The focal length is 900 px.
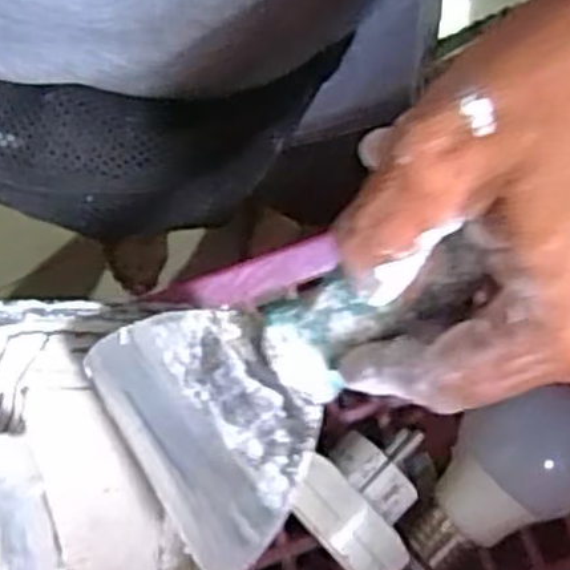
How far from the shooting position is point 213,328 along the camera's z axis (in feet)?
1.001

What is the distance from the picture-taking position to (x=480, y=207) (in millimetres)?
200

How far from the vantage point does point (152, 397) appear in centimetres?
33.5

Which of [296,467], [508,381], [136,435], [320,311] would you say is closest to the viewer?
[508,381]

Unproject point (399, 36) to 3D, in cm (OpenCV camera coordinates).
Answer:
(6.0, -13.0, 46.6)

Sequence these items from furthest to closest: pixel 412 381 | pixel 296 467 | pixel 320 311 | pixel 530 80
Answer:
pixel 296 467 > pixel 320 311 > pixel 412 381 > pixel 530 80

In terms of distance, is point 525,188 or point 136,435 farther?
point 136,435

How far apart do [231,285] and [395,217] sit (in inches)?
7.95

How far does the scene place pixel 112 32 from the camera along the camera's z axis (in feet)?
1.071

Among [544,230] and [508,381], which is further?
[508,381]

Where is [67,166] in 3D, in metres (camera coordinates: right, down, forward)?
(-0.095, -0.051, 0.385)

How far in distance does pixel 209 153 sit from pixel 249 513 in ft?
0.498

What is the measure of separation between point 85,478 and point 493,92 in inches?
10.30

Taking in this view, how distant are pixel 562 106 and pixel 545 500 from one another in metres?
0.214

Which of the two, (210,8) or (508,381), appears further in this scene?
(210,8)

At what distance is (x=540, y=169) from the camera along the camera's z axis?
18.6 cm

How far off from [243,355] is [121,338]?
59 millimetres

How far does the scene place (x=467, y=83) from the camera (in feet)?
0.636

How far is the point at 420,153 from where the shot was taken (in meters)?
0.196

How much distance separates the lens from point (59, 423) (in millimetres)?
388

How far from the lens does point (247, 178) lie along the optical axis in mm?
456

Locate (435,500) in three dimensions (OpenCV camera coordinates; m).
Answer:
(0.059, 0.084, 0.376)
